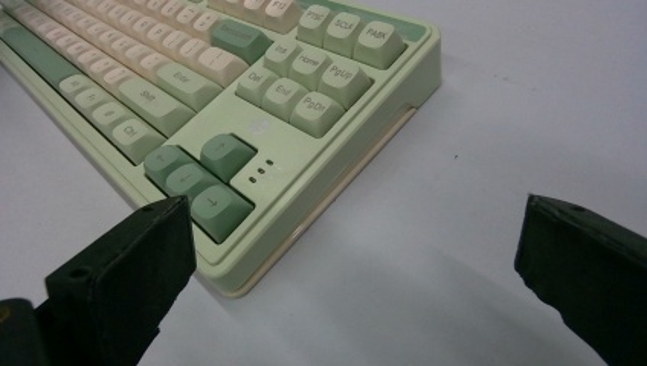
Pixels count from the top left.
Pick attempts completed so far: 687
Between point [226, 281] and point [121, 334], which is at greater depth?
point [226, 281]

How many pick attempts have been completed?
687 pick attempts

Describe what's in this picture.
A pale green keyboard with cream and green keycaps sits on a plain whitish surface, with black gripper jaws at the lower left and right edges.

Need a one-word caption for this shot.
Keyboard

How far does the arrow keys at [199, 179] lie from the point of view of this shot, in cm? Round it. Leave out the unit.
13

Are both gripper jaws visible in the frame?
Yes, both are.

